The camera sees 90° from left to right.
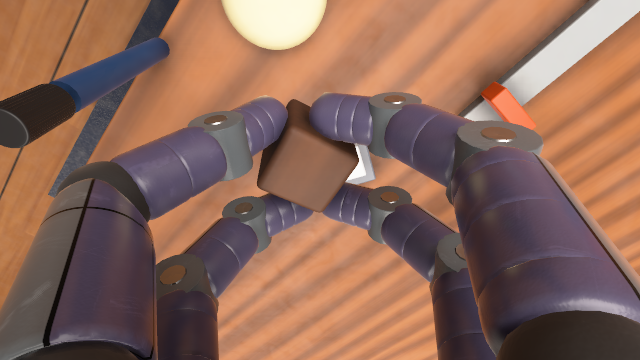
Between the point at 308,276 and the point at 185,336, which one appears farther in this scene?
the point at 308,276

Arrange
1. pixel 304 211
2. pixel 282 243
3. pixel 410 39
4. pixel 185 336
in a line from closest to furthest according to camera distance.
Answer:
pixel 185 336, pixel 304 211, pixel 410 39, pixel 282 243

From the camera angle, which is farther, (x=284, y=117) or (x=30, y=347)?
(x=284, y=117)

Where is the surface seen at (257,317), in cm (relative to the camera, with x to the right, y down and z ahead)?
(-9.6, 21.2, 49.4)

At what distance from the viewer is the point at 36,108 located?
143 millimetres

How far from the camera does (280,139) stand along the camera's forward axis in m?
0.128

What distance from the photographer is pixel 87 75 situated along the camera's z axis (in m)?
0.180

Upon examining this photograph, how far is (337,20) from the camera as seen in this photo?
27.3 centimetres

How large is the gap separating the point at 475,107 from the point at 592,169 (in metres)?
0.182

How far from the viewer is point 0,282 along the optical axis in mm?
1542

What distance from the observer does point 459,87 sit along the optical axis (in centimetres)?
30.9

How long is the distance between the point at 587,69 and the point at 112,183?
0.394 meters

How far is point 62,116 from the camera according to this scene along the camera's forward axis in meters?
0.157

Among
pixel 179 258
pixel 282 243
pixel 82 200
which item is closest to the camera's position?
pixel 82 200

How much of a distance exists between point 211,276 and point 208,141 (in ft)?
0.160

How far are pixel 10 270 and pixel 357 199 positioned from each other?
6.694 feet

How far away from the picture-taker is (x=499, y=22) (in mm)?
279

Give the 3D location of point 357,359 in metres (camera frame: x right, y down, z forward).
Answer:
(0.067, 0.320, 0.571)

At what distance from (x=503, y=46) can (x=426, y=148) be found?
260mm

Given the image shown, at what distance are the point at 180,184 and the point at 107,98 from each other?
120.9 centimetres

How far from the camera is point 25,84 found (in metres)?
1.046

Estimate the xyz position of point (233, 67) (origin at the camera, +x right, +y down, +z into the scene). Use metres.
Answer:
(-0.079, -0.102, 0.291)

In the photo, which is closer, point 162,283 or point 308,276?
point 162,283
